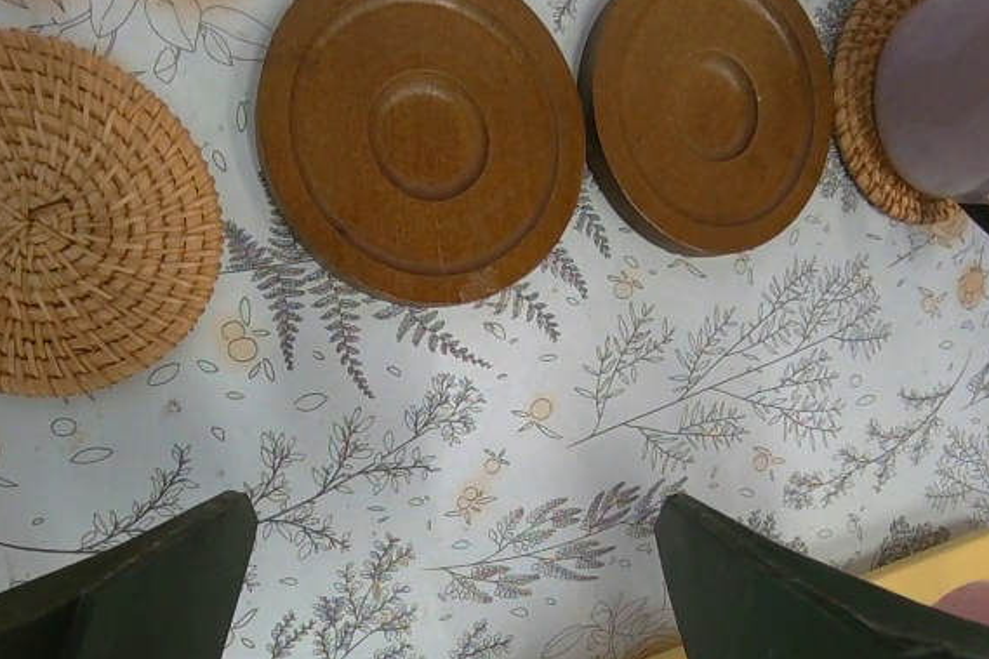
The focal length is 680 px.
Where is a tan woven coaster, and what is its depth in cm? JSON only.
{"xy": [66, 239], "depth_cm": 18.7}
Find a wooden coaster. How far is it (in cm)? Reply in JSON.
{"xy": [421, 133], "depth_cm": 21.8}
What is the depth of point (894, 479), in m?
0.32
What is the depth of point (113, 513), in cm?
20.4
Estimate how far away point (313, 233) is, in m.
0.20
